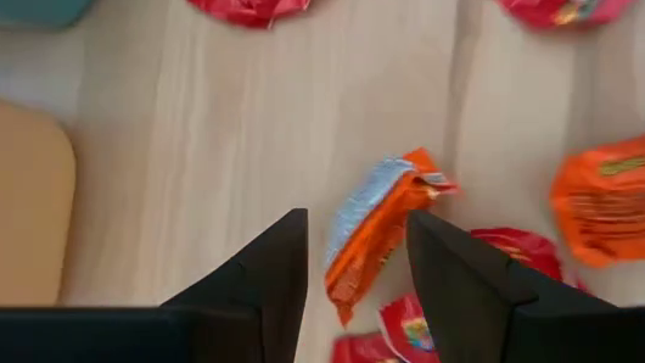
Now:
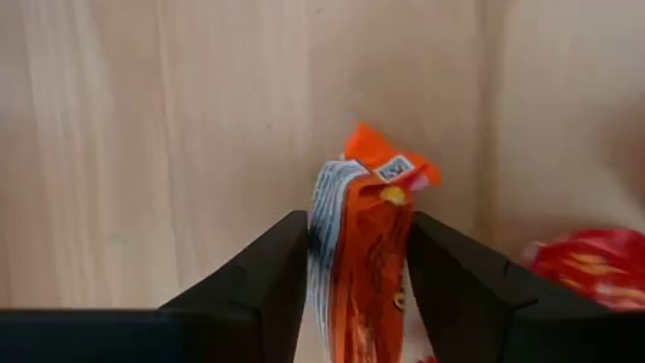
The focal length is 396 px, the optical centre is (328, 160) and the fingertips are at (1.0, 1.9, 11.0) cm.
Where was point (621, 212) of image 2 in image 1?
[531, 220]
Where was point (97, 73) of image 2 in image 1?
[201, 93]
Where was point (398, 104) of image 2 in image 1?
[393, 136]
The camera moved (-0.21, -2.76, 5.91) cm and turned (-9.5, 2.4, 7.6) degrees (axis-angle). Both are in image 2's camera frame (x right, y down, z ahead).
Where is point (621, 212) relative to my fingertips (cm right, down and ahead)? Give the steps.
Match in image 1: (531, 220)
Lens distortion: small
Corrected for the turn = (531, 220) rotated by (9.5, -2.4, -7.6) degrees = (511, 128)
Shift in x = 511 - 621 = -110 px
Pixels from centre = 511 - 328 = 183 px
Depth = (focal length * move right - pixels from centre * move ahead) / shift = (396 * (-0.21) - 183 * 5.91) / (-110) = (-83.16 - 1081.53) / (-110) = -1164.69 / (-110) = 10.6 cm
Right of the camera = (x - centre x) * depth / focal length = (621 - 328) * 10.6 / 396 = 7.8 cm
Down from the camera = (y - centre y) * depth / focal length = (212 - 160) * 10.6 / 396 = 1.4 cm
Offset = (right, down, depth) - fingertips = (7.8, 1.4, 10.6) - (1.0, 1.9, 11.0) = (6.8, -0.5, -0.4) cm
Would closing now pinch that exact spot? no
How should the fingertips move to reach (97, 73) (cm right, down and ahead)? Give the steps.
Match in image 1: (201, 93)
Lens distortion: small
Corrected for the turn = (201, 93) rotated by (9.5, -2.4, -7.6) degrees = (164, 41)
Shift in x = 164 - 97 = 67 px
Pixels from centre = 164 - 328 = -164 px
Depth = (focal length * move right - pixels from centre * move ahead) / shift = (396 * (-0.21) - (-164) * 5.91) / 67 = (-83.16 - (-969.24)) / 67 = 886.08 / 67 = 13.2 cm
Right of the camera = (x - centre x) * depth / focal length = (97 - 328) * 13.2 / 396 = -7.7 cm
Down from the camera = (y - centre y) * depth / focal length = (73 - 160) * 13.2 / 396 = -2.9 cm
Offset = (right, down, depth) - fingertips = (-7.7, -2.9, 13.2) - (1.0, 1.9, 11.0) = (-8.7, -4.8, 2.2) cm
Would closing now pinch that exact spot? no
